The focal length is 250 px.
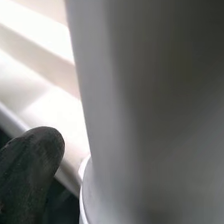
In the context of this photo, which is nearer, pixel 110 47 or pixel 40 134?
pixel 110 47

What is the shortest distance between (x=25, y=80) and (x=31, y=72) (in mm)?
11

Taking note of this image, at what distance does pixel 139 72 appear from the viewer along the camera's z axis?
0.150 ft

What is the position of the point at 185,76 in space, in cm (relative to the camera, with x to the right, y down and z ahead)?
(1.3, -0.6, 4.5)

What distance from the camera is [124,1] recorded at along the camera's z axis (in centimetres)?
4.1

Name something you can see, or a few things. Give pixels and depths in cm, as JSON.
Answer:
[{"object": "leg", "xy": [161, 87], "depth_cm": 4.7}]

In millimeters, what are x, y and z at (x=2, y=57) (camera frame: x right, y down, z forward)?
(-107, -53, 246)

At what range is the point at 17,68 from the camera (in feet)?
0.771

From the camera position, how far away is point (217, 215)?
62 mm

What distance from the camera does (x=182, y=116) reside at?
49 millimetres

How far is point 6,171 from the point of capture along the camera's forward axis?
0.064m

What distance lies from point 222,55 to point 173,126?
0.054 ft

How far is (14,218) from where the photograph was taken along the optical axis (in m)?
0.061

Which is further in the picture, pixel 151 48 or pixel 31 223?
pixel 31 223

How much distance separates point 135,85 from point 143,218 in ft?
0.106

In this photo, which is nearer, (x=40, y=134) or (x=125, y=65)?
(x=125, y=65)

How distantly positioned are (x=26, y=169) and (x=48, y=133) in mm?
25

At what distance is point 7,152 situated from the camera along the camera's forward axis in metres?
0.074
